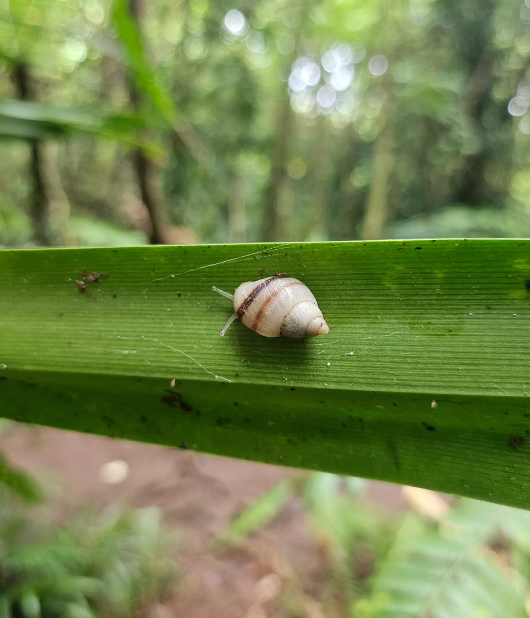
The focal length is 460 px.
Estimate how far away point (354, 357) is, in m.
0.078
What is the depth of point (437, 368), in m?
0.075
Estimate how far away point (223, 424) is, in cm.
8.1
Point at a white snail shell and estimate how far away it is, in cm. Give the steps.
Pixel: (279, 308)
Edges: (217, 290), (325, 321)
Apparent size = sqrt((325 - 217)**2 + (321 - 290)**2) = 112 px
Real size ~ 2.0 cm
Distance from the camera = focal length * real size / apparent size = 460 * 2.0 / 112 = 8.2 cm
